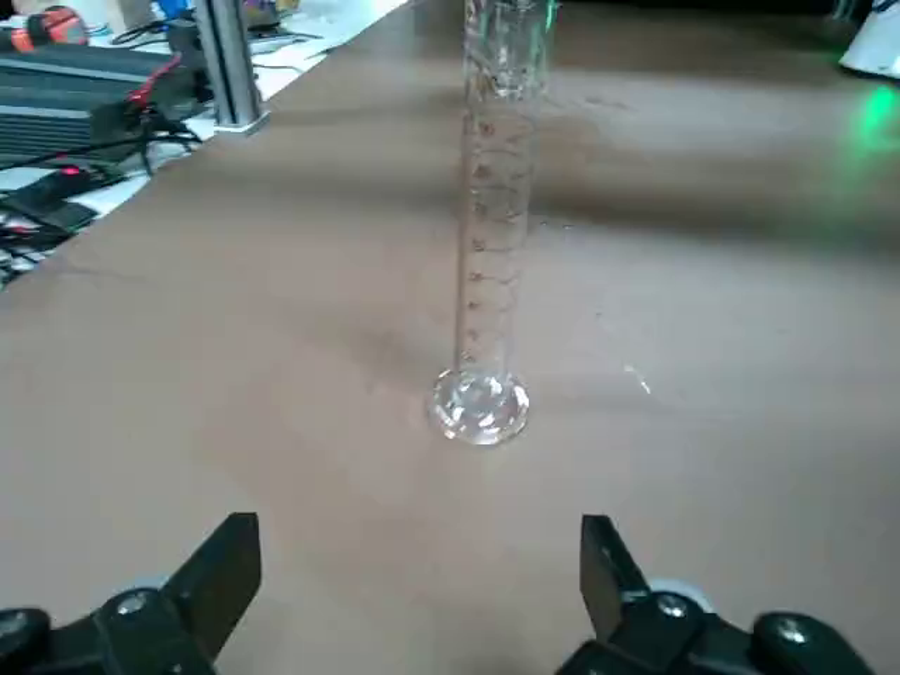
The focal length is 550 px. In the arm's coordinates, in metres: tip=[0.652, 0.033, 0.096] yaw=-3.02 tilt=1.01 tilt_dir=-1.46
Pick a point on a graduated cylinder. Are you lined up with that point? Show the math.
Graduated cylinder: at (492, 269)
Spot straight below the gripper: (430, 660)
Gap right in the picture ≈ 0.025 m
Gap up in the picture ≈ 0.123 m
Picture right, in the arm's axes = (cos(yaw), sin(yaw)) = (cos(-3.02), sin(-3.02)) = (-0.993, -0.121)
Picture up, in the arm's axes = (-sin(yaw), cos(yaw)) = (0.121, -0.993)
Move = gap right × picture right + gap up × picture up = 0.025 × (-0.993, -0.121) + 0.123 × (0.121, -0.993) = (-0.010, -0.125) m
Goal = tip + move = (0.652, 0.033) + (-0.010, -0.125) = (0.642, -0.092) m
Distance to move = √((-0.010)² + (-0.125)²) = 0.125 m
Lined up (within 0.02 m)? 0.125 ≥ 0.02, so no
